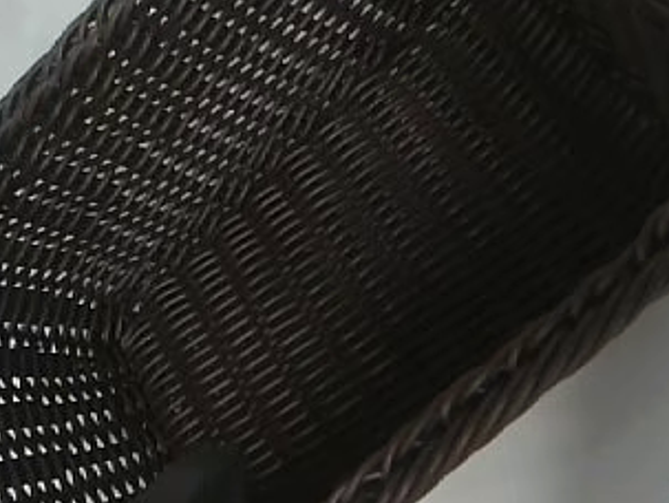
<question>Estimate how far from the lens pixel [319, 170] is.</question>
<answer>15.6 inches</answer>
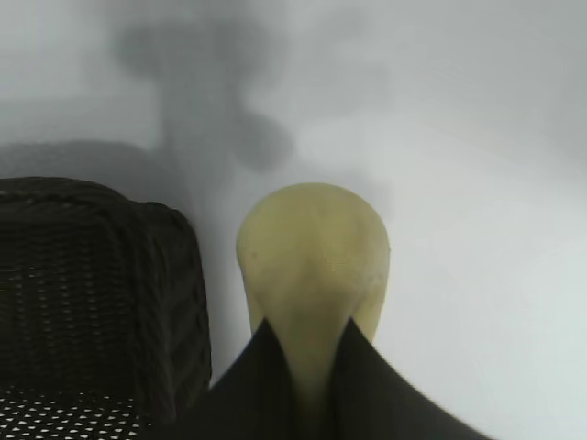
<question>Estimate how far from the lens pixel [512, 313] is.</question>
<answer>10.0 inches</answer>
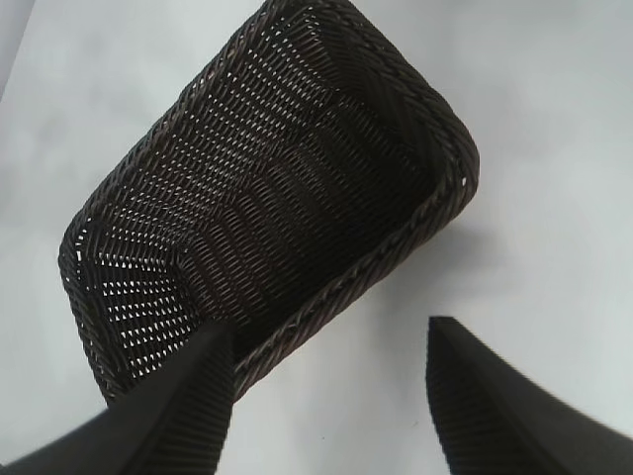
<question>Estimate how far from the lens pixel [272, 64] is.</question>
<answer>13.1 inches</answer>
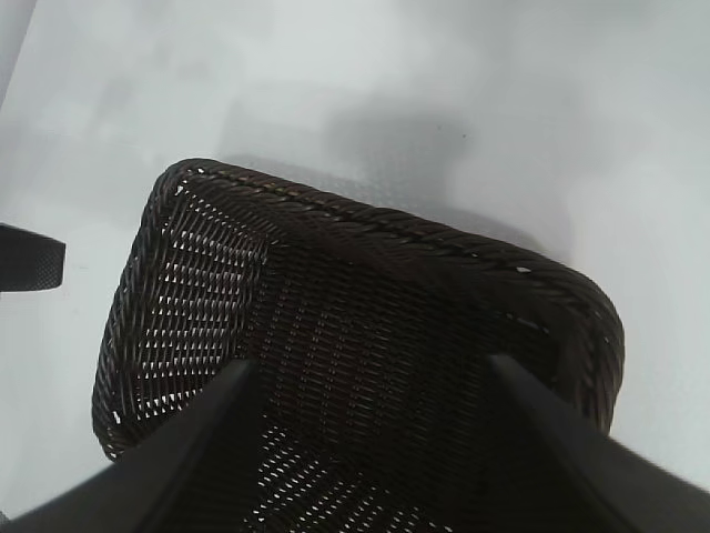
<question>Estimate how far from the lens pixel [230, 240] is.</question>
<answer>15.5 inches</answer>
